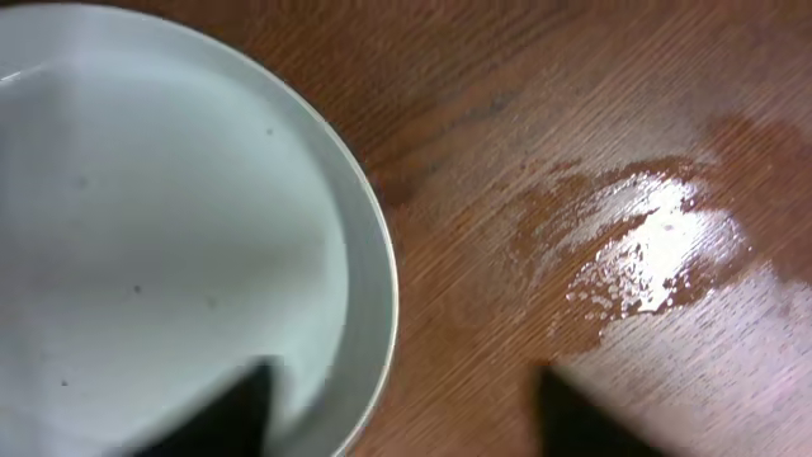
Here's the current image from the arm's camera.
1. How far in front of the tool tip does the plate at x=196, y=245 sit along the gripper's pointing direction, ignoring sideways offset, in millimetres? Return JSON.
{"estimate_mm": 65}
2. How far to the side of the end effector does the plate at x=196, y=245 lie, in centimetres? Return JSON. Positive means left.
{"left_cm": 7.8}
